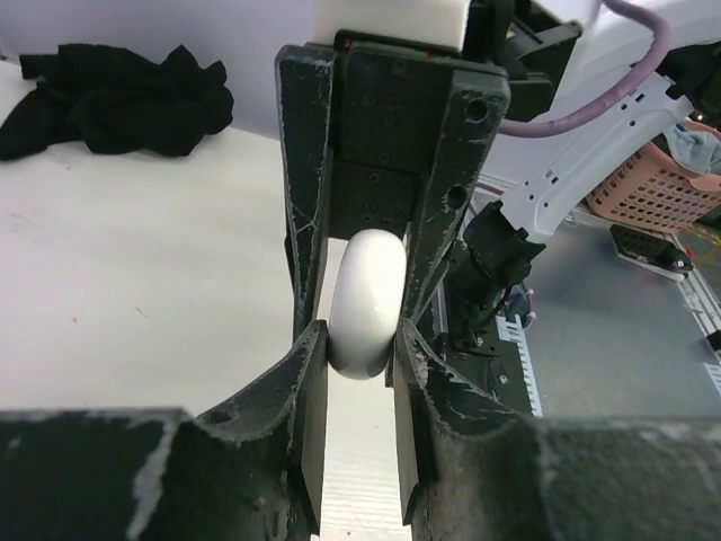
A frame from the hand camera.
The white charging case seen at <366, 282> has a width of 20 mm.
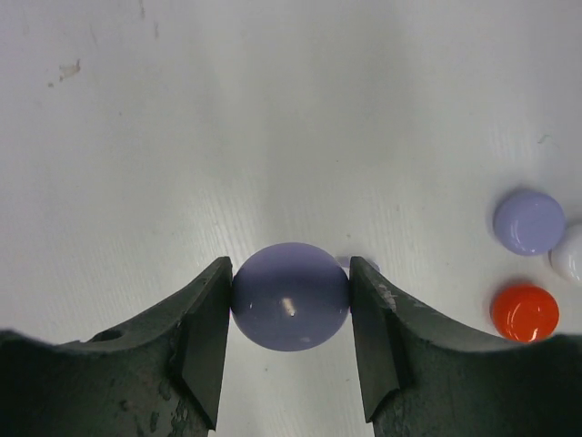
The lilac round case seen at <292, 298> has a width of 44 mm.
